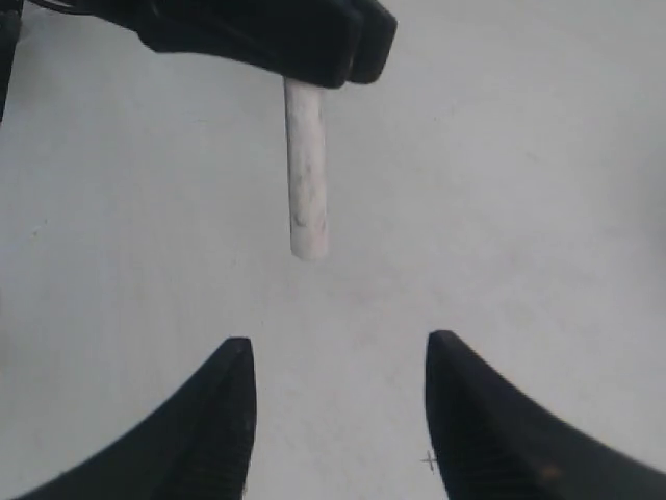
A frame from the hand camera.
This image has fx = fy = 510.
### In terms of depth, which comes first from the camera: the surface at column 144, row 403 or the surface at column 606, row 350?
surface at column 606, row 350

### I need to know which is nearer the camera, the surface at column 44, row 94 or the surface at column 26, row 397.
surface at column 26, row 397

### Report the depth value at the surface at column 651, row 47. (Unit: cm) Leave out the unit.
39.6

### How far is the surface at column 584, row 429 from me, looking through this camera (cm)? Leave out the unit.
25.5

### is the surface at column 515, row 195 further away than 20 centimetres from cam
Yes.

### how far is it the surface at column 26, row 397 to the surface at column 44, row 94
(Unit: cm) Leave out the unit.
48.3

